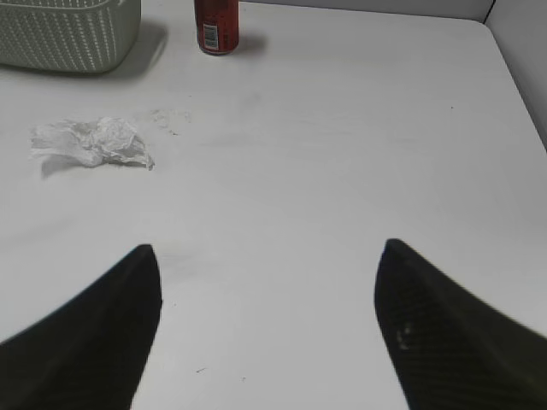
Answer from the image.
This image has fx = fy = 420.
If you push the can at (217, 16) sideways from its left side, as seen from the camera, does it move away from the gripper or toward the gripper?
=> toward the gripper
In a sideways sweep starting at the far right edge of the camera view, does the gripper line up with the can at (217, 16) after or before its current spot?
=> after
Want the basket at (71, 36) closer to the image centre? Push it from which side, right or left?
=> left
